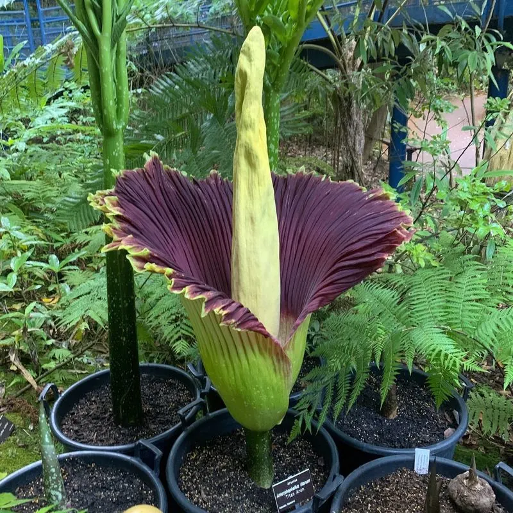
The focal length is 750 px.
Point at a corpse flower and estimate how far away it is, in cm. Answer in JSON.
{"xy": [251, 258], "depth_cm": 213.5}
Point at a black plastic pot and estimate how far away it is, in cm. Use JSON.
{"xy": [100, 381], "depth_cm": 291.3}
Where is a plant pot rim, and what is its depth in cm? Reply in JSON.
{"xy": [120, 446], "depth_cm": 248.5}
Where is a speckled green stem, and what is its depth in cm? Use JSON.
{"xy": [121, 315], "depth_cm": 252.3}
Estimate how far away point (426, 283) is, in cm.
255.1
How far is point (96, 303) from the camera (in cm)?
311.6
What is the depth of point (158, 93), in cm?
313.0
